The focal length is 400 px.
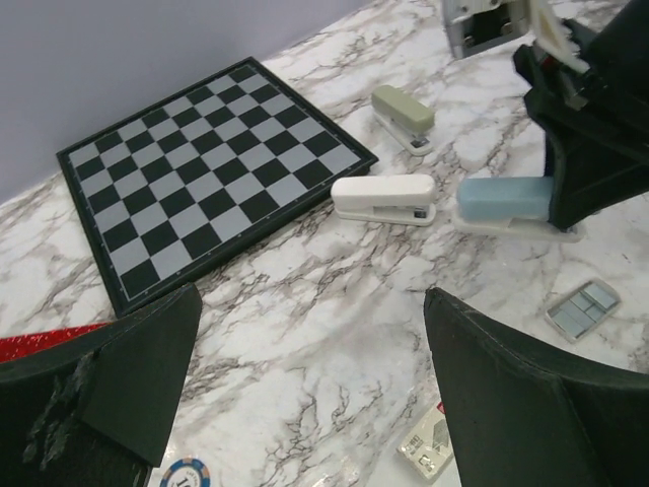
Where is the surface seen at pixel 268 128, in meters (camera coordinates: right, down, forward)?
(-0.075, -0.153, 0.506)

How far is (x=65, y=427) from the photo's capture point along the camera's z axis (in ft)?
0.242

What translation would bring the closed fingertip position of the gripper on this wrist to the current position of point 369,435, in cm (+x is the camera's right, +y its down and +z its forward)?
(3.9, 12.6, 15.7)

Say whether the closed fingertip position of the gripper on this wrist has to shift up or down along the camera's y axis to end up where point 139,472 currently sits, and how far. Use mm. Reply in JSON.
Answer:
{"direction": "down", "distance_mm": 40}

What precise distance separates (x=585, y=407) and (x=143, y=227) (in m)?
0.455

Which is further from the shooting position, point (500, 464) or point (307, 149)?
point (307, 149)

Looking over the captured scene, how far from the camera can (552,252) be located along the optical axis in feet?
1.220

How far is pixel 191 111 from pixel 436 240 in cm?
38.5

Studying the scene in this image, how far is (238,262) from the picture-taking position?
1.375 feet

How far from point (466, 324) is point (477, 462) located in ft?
0.112

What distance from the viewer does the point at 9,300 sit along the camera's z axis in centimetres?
43.6

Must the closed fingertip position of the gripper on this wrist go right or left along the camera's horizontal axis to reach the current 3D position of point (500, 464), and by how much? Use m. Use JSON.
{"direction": "right", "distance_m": 0.044}

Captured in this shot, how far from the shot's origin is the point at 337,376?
0.336 metres

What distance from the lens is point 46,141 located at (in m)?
0.532

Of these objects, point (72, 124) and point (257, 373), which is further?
point (72, 124)

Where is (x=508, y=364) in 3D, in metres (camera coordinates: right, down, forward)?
(0.037, 0.024, 0.081)

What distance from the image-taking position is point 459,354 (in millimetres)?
111

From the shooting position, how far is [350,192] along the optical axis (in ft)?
1.309

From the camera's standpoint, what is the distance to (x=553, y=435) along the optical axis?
6.6 cm

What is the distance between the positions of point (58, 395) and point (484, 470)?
0.307 feet

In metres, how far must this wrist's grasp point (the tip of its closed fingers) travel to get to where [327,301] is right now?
0.231

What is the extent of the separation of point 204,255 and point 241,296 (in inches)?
2.32

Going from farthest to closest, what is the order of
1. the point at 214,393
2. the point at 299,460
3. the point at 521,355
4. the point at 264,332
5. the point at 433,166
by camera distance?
the point at 433,166 → the point at 264,332 → the point at 214,393 → the point at 299,460 → the point at 521,355

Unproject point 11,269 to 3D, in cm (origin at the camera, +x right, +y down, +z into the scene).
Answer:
(-37.1, 2.5, 46.2)

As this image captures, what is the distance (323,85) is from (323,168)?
195mm

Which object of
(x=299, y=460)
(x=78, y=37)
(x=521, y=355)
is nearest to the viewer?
(x=521, y=355)
